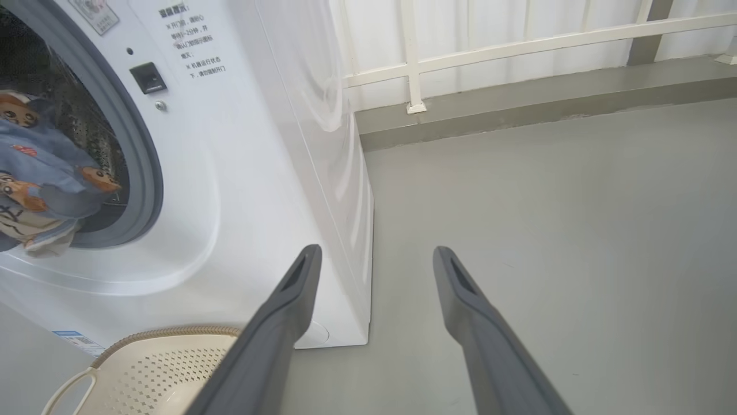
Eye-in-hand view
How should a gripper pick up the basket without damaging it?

Grip it gently by its rim or handle and lift it slowly, keeping it level.

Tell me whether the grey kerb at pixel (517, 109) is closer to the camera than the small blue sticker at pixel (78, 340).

no

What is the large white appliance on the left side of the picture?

A front-loading washing machine

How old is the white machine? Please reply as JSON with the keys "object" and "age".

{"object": "white machine", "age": "cannot tell from the photo"}

